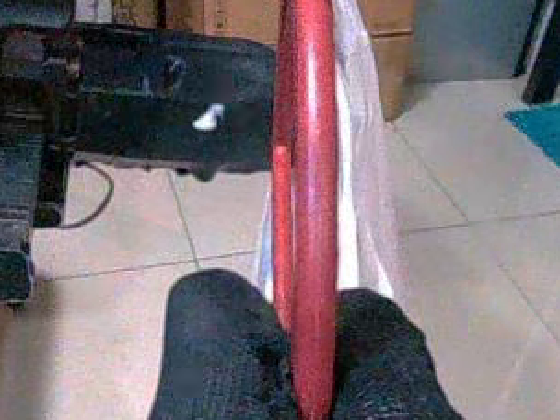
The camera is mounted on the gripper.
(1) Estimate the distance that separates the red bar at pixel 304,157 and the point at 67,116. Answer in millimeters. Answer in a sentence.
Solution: Measured in 3D, the distance from the red bar at pixel 304,157 to the point at 67,116 is 104 millimeters.
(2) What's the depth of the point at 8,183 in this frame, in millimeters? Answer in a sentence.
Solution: The camera's distance to the point at 8,183 comes out to 147 millimeters.
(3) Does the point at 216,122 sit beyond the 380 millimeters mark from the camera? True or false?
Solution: False
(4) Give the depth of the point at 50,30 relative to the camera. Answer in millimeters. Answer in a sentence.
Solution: The point at 50,30 has a depth from the camera of 154 millimeters.
